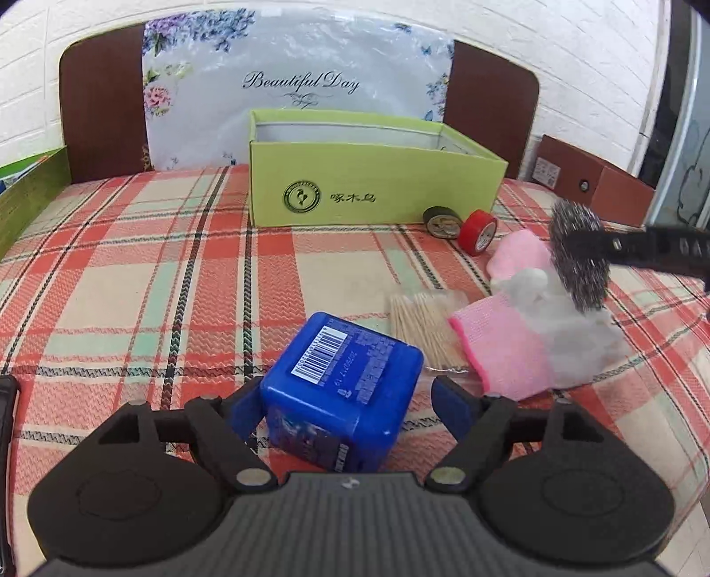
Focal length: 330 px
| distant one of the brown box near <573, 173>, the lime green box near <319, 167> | the brown box |
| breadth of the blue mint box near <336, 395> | 54mm |
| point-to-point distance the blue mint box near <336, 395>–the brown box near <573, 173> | 639mm |
